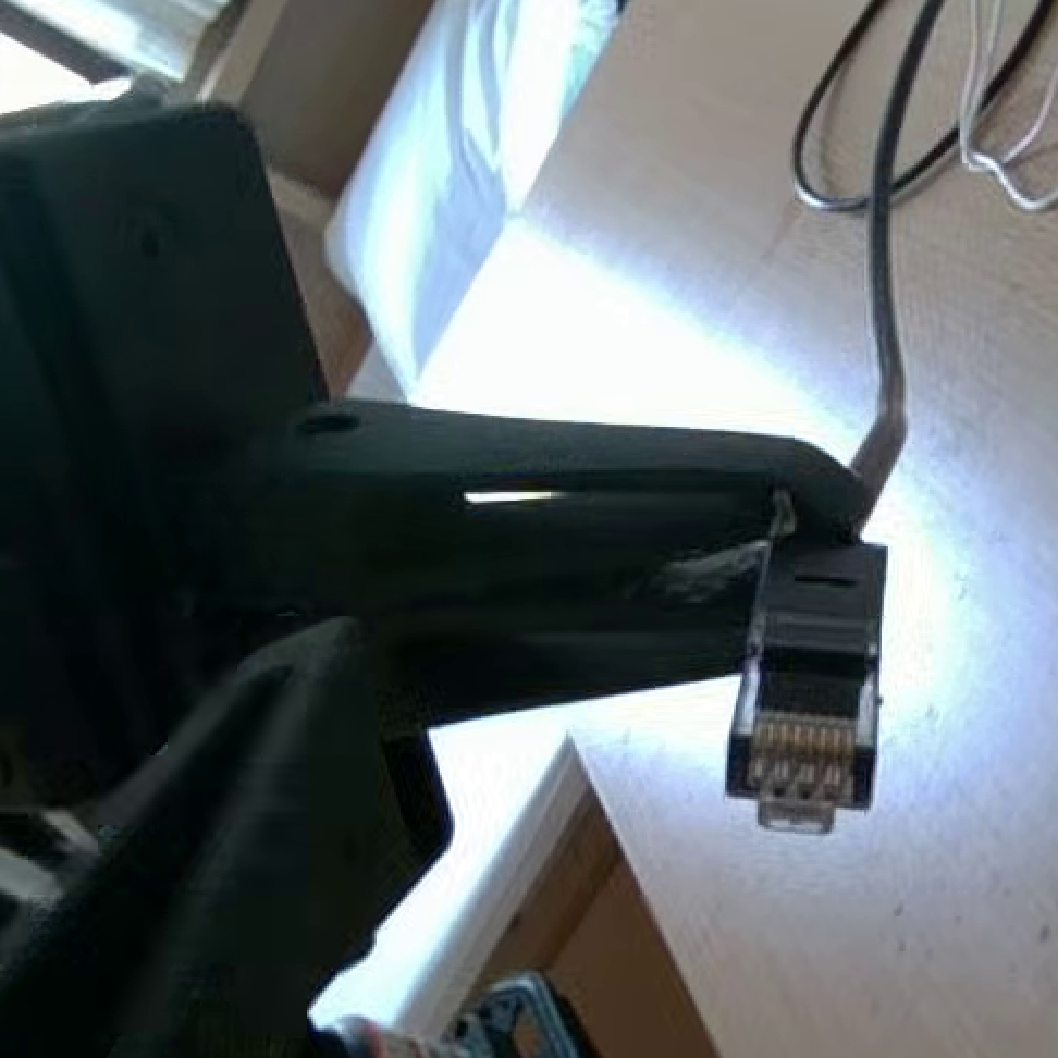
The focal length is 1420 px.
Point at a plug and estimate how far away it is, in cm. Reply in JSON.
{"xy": [806, 706], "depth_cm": 12.1}
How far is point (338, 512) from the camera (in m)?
0.153
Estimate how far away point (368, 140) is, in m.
2.201
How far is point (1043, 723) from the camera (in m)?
0.445
